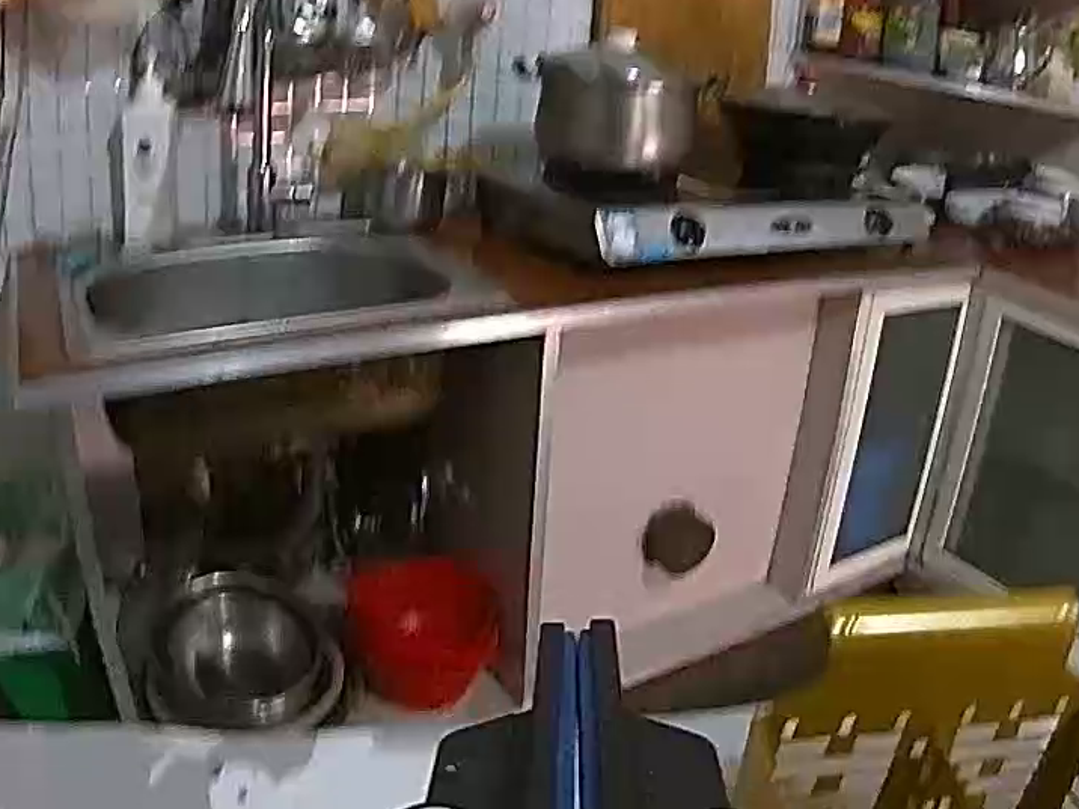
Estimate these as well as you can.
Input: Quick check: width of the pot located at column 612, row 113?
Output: Roughly 0.22 meters.
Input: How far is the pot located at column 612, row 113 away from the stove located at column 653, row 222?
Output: Roughly 0.18 meters in a straight line.
